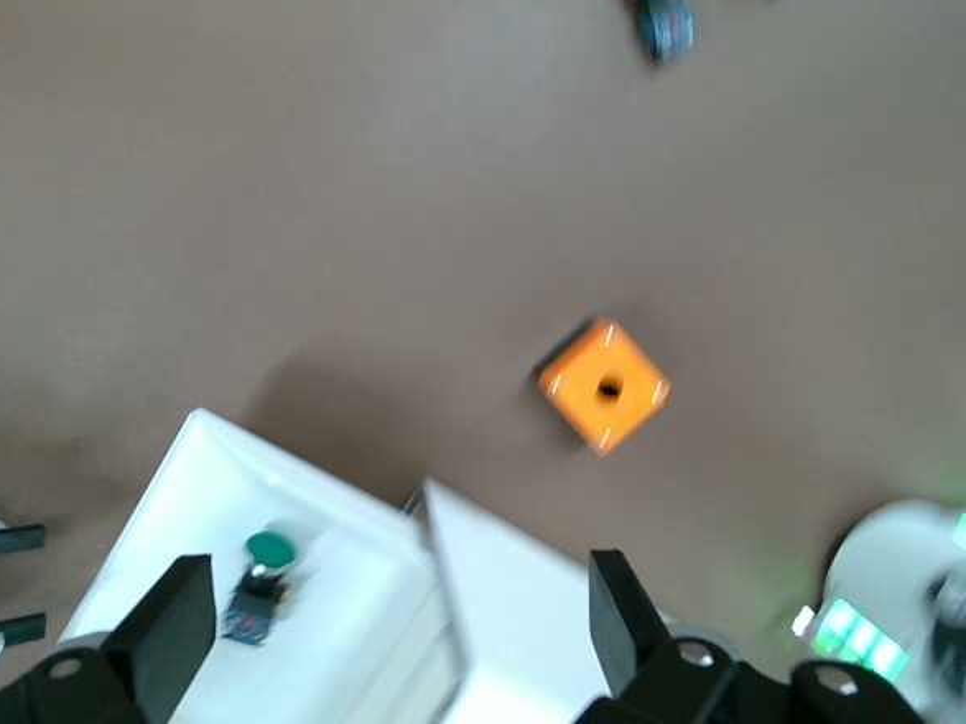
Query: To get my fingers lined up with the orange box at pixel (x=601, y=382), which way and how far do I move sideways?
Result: Just about 14.4 centimetres to the right.
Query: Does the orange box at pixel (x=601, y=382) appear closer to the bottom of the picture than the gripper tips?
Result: No.
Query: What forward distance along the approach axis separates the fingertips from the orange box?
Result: 35.9 centimetres in the pointing direction.
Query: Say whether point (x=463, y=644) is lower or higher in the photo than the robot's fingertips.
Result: Point (x=463, y=644) is lower in the photo.
